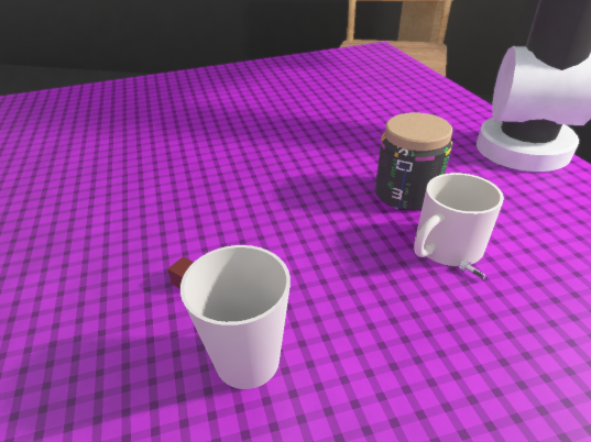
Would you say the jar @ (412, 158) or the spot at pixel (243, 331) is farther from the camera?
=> jar @ (412, 158)
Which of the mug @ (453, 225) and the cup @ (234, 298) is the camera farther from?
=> mug
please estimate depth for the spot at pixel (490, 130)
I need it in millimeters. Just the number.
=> 699
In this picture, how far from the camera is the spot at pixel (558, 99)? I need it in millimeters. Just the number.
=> 610
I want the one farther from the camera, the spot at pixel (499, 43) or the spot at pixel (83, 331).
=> spot at pixel (499, 43)
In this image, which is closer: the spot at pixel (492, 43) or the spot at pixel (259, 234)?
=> spot at pixel (259, 234)
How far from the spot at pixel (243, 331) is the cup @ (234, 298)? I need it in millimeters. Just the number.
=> 90
